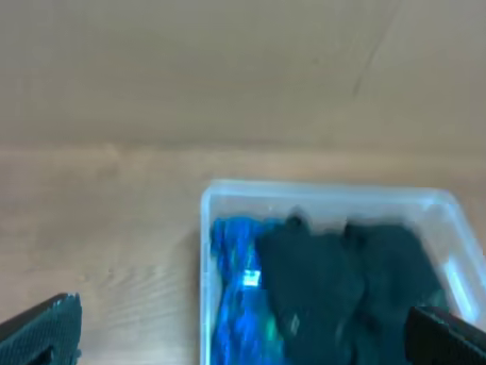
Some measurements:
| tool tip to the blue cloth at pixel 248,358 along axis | 0.190 metres |
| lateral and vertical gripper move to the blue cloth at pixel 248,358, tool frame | right: 0.002 metres and down: 0.259 metres |
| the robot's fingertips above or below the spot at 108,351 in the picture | above |
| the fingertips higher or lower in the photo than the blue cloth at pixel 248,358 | higher |
